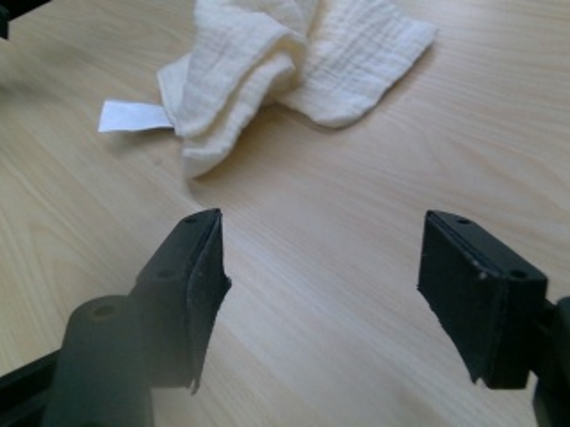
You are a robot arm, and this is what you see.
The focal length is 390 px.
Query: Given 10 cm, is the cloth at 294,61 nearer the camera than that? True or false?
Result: False.
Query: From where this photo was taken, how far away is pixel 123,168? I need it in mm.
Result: 248 mm.
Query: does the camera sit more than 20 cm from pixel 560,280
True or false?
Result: False.
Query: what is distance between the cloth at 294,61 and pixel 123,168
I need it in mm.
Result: 126 mm.
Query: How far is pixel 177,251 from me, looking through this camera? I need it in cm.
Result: 8.0 cm.
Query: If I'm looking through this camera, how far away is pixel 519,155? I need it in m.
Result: 0.191 m.
